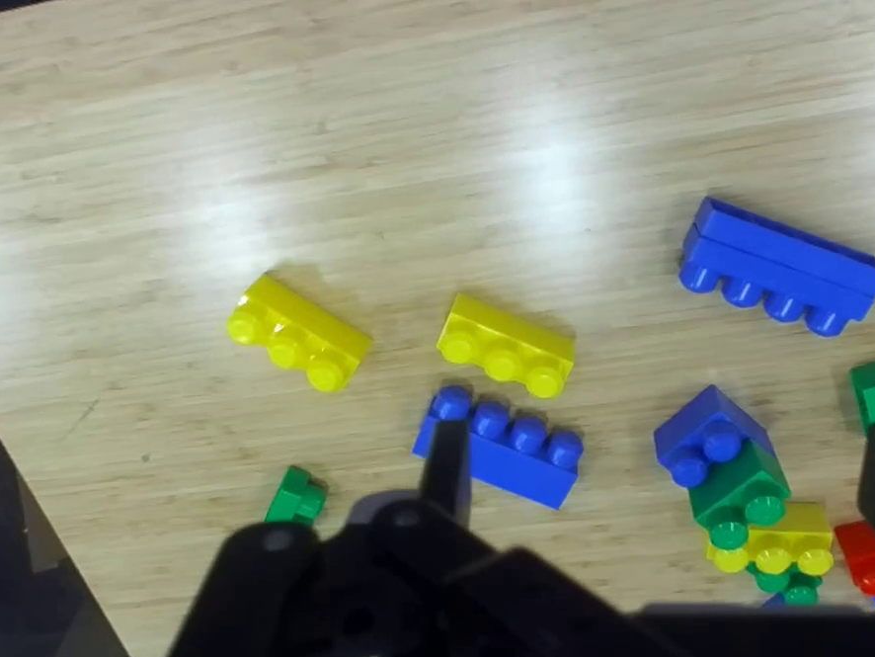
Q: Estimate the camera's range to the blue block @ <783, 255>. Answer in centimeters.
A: 48.0 centimeters
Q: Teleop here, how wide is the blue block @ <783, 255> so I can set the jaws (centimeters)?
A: 6.1 centimeters
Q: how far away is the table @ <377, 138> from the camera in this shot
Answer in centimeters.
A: 49.5 centimeters
